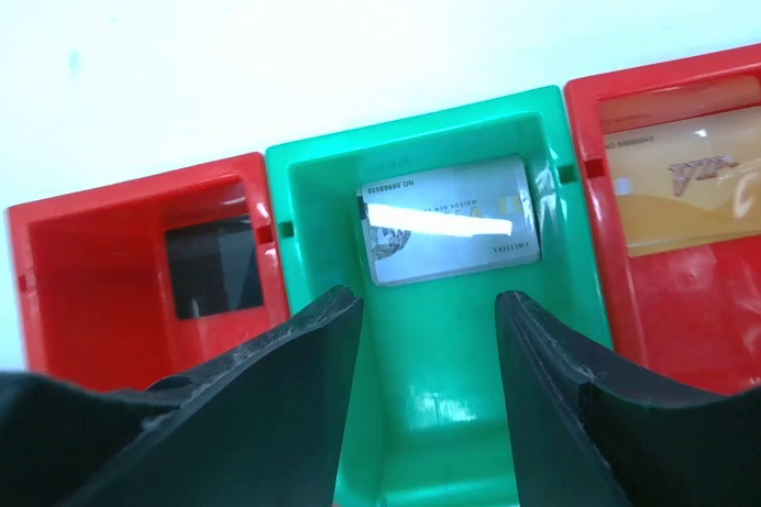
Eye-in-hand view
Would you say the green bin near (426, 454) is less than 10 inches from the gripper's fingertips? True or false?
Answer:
True
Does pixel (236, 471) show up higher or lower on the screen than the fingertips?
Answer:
Pixel (236, 471) is lower in the image.
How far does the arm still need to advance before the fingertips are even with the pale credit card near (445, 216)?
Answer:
That'd be 8.8 centimeters.
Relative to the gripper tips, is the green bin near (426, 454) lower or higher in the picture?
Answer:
The green bin near (426, 454) is lower in the picture.
